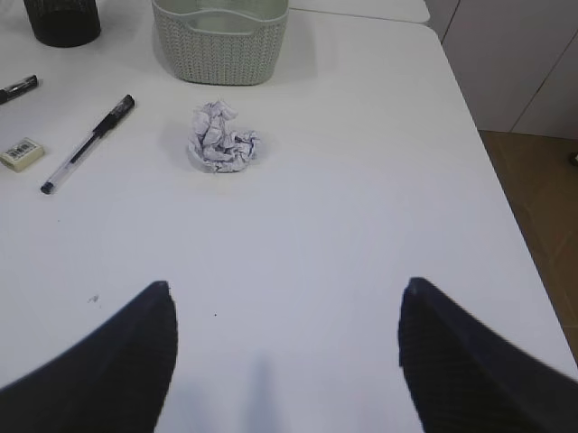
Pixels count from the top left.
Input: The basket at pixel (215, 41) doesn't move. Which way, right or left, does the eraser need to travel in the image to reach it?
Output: right
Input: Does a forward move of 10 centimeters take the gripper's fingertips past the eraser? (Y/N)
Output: N
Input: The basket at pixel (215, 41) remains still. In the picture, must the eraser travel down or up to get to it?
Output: up
